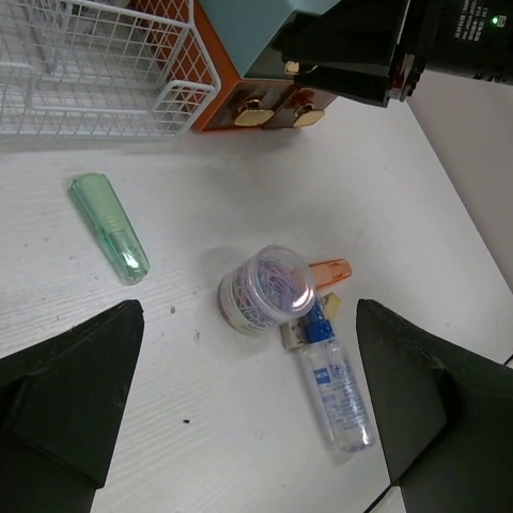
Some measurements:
- If you counted objects on each side of the photo's vertical midline, which side's count, right or left, would leave out the organizer at 73,68?
= right
- Suppose a fan blew on the organizer at 73,68 from the side that faces the centre of the picture. Which way would it get pushed, left or right?
= left
